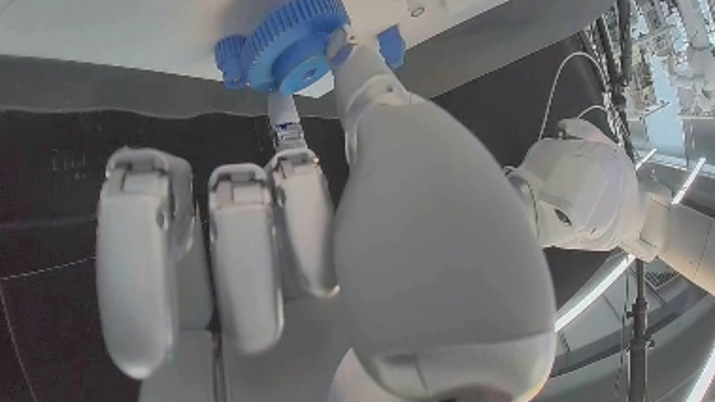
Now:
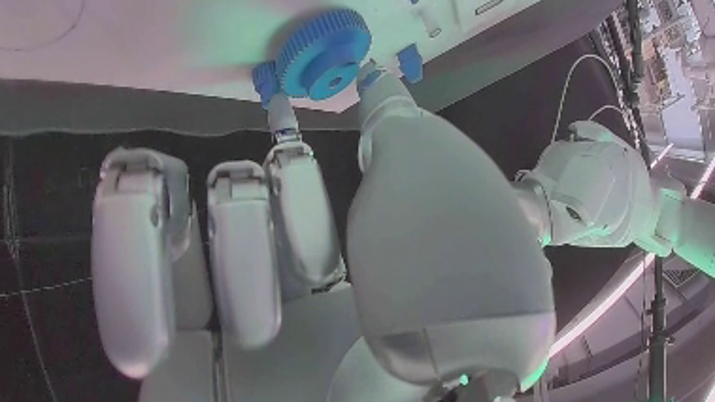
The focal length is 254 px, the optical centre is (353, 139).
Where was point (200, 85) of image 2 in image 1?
[159, 61]
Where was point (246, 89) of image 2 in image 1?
[207, 66]
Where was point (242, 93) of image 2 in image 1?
[203, 71]
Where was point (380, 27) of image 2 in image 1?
[357, 3]
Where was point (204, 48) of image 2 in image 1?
[158, 17]
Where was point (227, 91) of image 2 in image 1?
[187, 68]
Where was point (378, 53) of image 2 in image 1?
[356, 34]
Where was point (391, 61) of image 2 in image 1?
[371, 42]
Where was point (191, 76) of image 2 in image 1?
[147, 50]
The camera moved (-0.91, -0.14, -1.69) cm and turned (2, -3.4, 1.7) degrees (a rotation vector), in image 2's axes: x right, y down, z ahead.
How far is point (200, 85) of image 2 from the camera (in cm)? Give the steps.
Match in image 1: (159, 61)
Lens distortion: too large to triangulate
Depth by eye: about 14.7 cm
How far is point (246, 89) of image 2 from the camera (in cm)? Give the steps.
Match in image 1: (207, 66)
Lens distortion: too large to triangulate
Depth by eye: about 17.8 cm
